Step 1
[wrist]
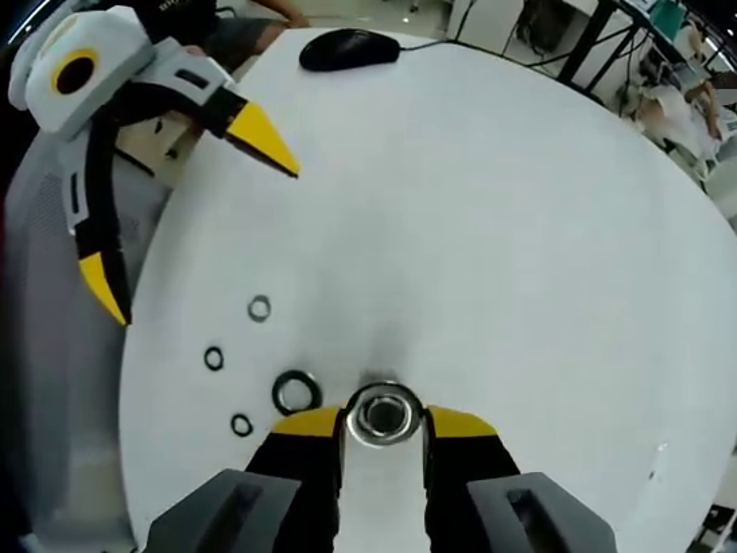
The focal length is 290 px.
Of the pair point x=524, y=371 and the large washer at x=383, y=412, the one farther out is point x=524, y=371.
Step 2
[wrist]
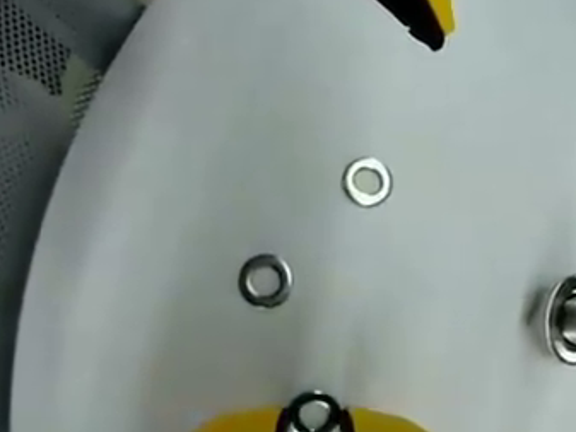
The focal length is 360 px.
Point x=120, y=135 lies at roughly 5.9 inches from the camera.
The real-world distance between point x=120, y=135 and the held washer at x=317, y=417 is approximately 5.7 inches.
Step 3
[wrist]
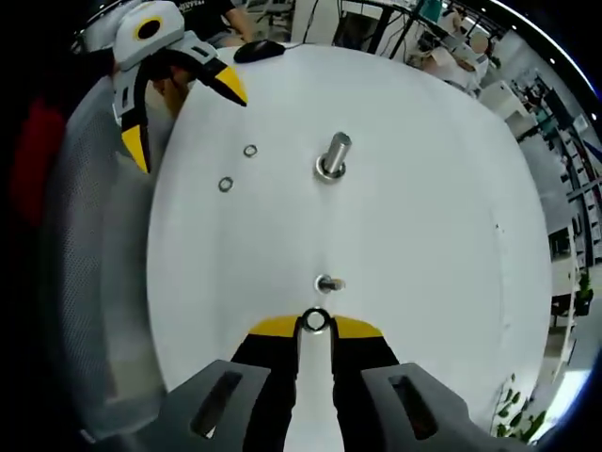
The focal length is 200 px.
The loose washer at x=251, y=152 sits 9.3 inches from the camera.
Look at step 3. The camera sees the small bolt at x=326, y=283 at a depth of 7.6 inches.
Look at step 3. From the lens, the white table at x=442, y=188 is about 10.4 inches away.
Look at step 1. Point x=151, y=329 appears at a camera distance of 7.5 inches.
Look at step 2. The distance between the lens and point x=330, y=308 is 5.0 inches.
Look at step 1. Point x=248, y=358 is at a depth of 7.4 inches.
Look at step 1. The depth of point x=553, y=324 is 7.5 inches.
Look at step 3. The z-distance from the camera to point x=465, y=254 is 9.5 inches.
